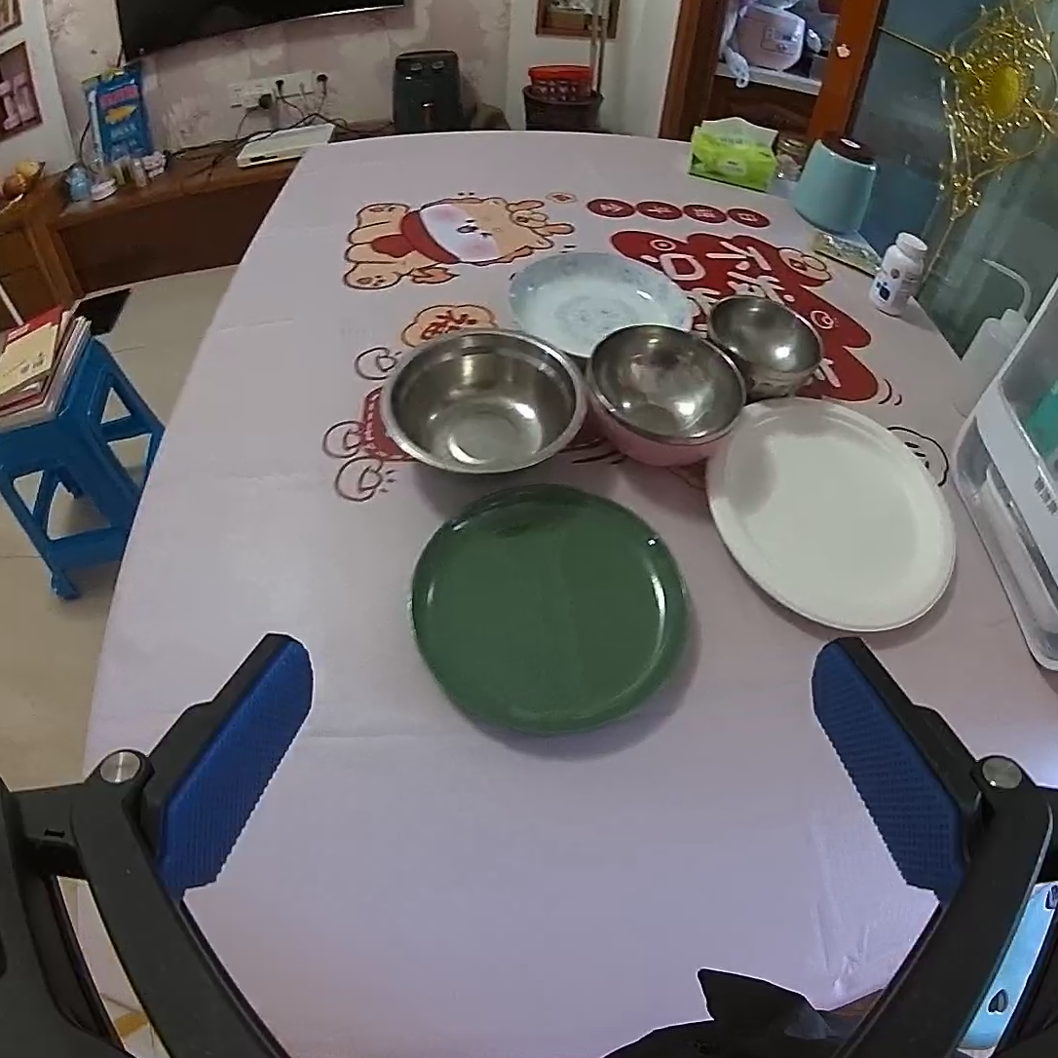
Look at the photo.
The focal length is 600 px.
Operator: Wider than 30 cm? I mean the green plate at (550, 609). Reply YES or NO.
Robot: NO
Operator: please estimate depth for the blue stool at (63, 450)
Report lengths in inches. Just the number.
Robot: 32.9
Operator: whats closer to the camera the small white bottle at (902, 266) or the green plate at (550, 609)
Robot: green plate
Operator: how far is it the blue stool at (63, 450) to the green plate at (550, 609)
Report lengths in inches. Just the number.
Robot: 40.4
